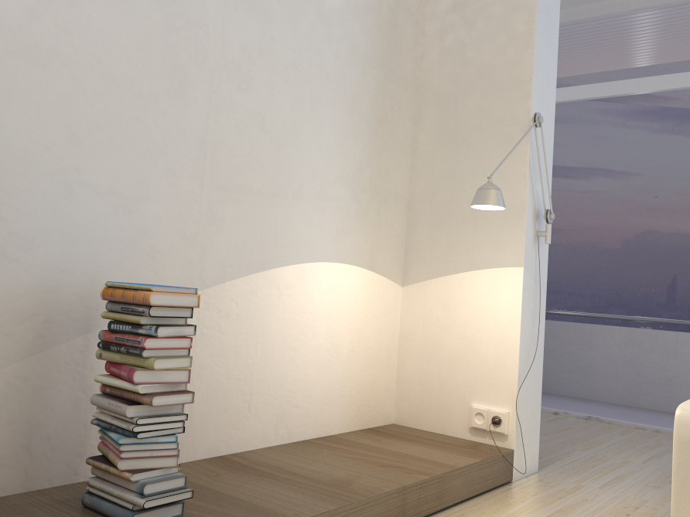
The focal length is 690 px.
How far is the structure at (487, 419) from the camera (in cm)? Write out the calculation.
Edge pixels: (470, 416), (508, 423)
Actual size ≈ 20.4 cm
Size in pixels = √((508 − 470)² + (423 − 416)²) = 39 px
Distance from the camera = focal length × actual size ÷ size in pixels = 690 × 20.4 ÷ 39 = 360.9 cm
